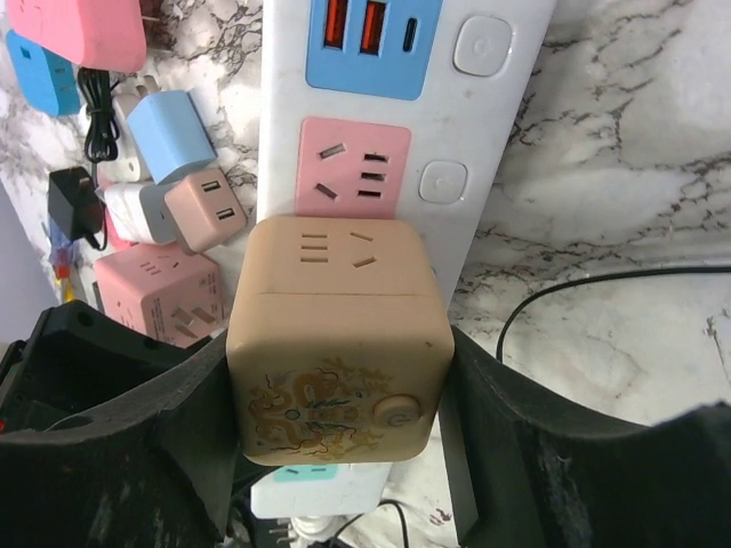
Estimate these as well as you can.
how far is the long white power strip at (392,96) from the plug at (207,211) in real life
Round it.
16 cm
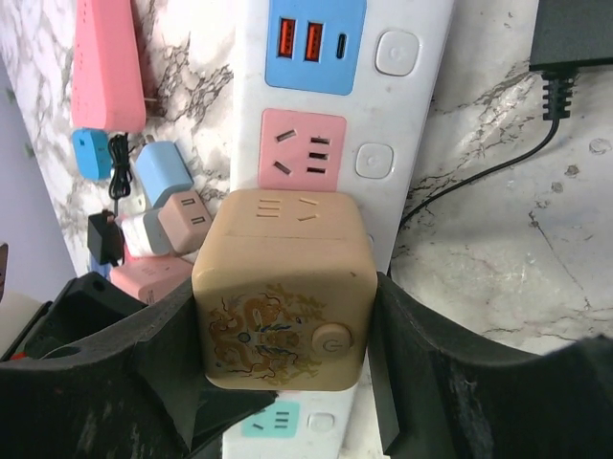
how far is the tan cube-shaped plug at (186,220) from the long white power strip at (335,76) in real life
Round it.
20 cm
